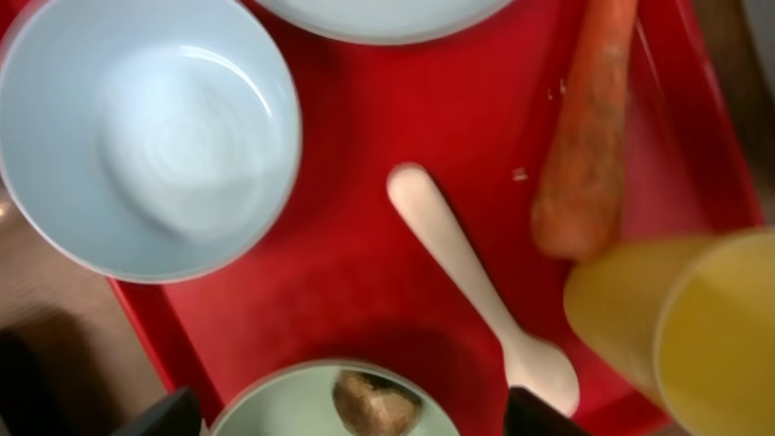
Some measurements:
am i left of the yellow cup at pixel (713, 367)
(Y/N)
Y
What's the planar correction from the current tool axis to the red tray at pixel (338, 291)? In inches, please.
0.3 inches left, 1.8 inches down.
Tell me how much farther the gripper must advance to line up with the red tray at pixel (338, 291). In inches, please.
Roughly 4.9 inches.
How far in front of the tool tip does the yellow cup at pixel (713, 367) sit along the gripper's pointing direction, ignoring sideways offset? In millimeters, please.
71 millimeters.
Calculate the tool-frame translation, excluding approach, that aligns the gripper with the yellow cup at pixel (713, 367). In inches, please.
5.7 inches right, 2.0 inches down.
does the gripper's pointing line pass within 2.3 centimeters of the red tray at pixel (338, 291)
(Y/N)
N
